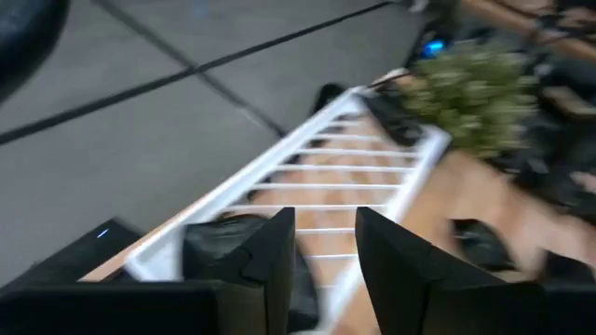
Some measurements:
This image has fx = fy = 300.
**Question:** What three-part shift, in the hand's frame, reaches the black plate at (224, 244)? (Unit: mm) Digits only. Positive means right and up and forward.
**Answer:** [-65, -69, 90]

